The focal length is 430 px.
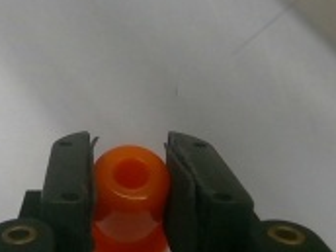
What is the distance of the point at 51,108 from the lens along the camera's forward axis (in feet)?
0.520

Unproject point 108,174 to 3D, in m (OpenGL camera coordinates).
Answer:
(-0.014, -0.011, -0.094)

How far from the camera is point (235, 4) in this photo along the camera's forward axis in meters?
0.186

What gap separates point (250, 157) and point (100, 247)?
0.082m

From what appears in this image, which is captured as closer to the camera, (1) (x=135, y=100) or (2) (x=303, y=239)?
(2) (x=303, y=239)

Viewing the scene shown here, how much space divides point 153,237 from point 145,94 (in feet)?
0.253

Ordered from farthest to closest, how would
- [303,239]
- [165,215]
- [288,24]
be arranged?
1. [288,24]
2. [165,215]
3. [303,239]

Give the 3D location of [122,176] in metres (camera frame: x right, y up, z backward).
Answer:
(-0.011, -0.012, -0.097)

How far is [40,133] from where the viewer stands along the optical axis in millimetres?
154

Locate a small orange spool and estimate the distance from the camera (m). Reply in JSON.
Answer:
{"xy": [129, 208], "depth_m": 0.092}

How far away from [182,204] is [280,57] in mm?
109

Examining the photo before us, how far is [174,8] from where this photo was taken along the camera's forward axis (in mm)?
181

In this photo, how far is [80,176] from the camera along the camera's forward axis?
0.273 feet

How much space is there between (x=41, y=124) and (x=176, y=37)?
0.211 feet

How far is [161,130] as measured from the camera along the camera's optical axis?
0.531 feet

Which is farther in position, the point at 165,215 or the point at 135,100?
the point at 135,100

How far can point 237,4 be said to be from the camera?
18.6cm

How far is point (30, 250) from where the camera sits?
0.208 feet
